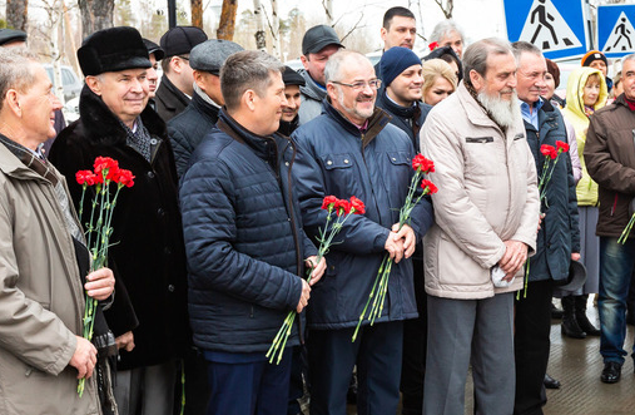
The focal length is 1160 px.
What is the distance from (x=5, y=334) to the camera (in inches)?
141

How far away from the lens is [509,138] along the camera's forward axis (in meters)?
5.50

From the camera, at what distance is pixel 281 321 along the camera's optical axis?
4593mm

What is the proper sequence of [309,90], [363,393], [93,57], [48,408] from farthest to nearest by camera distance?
[309,90] > [363,393] > [93,57] > [48,408]

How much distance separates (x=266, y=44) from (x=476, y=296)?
1769 cm

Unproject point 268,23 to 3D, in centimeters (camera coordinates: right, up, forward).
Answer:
(-98, 374, 2407)

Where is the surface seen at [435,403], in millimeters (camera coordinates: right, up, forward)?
(554, -920, 5396)

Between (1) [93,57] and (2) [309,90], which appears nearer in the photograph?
(1) [93,57]

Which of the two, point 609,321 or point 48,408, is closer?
point 48,408

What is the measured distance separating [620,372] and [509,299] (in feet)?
7.05

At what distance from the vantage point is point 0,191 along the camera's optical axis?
3643 millimetres

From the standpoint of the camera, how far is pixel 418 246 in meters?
6.27

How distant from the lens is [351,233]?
16.2ft

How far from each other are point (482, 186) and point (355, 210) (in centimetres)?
86

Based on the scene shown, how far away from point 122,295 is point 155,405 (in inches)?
24.2

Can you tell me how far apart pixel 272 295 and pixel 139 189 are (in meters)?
0.66

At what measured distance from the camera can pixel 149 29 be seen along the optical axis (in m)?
51.5

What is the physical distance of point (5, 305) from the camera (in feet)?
11.7

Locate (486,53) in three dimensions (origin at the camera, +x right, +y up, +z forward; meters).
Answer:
(0.78, 0.71, 5.37)

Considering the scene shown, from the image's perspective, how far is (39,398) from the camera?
3.69m

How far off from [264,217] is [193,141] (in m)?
0.85

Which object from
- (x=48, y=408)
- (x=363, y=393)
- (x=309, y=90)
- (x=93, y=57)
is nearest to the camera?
(x=48, y=408)

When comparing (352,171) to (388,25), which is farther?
(388,25)
